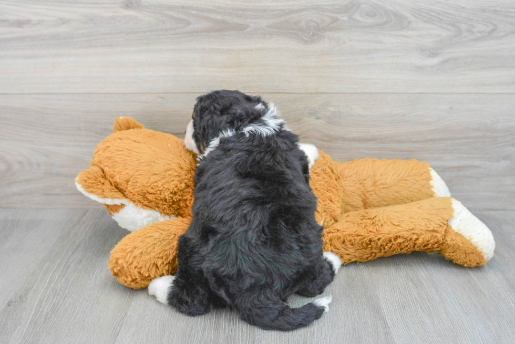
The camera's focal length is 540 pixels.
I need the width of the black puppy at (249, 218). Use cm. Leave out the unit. 14.9
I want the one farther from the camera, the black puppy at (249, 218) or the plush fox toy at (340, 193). plush fox toy
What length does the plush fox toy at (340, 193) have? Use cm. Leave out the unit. 57.8
